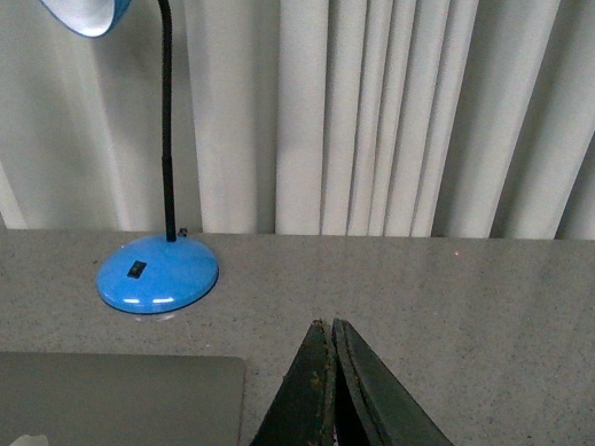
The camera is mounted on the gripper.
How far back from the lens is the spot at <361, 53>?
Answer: It's 49.7cm away.
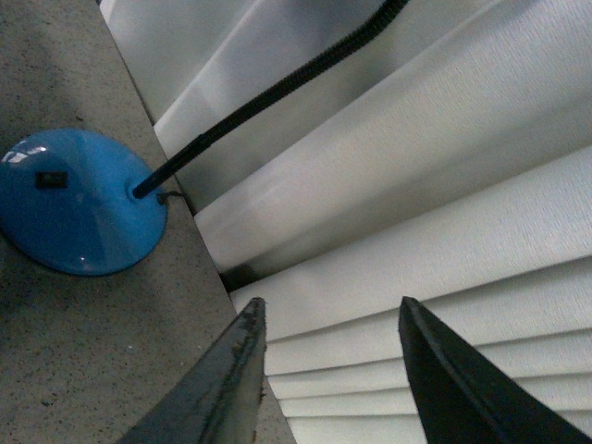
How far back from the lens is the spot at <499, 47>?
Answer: It's 19.1cm away.
